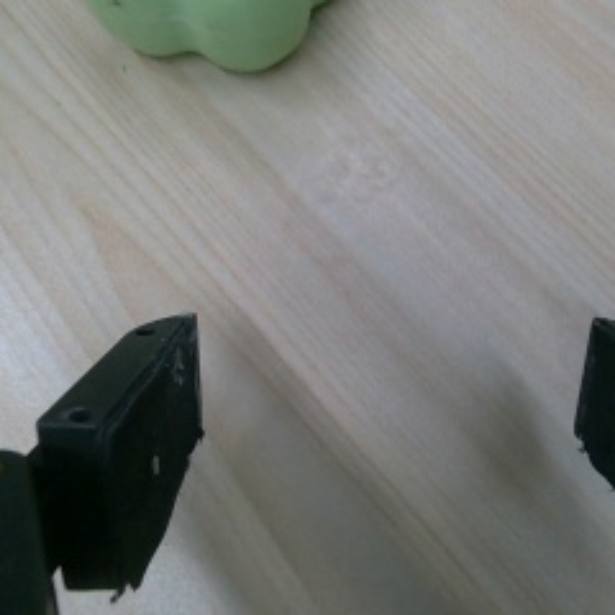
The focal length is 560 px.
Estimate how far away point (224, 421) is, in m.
0.12
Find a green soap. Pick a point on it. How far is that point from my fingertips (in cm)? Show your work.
Where the fingertips would meet: pixel (378, 350), depth ≈ 11.2 cm
Green soap: pixel (242, 32), depth ≈ 11.6 cm
Forward = object depth − fingertip depth = 11.6 − 11.2 = 0.4 cm
Right of the fingertips ≈ -2.8 cm
Down from the fingertips ≈ -6.6 cm
Straight-line distance = √(forward² + right² + down²) = √(0.4² + (-2.8)² + (-6.6)²) = 7.2 cm
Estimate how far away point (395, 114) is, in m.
0.13
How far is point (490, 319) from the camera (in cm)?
12.1
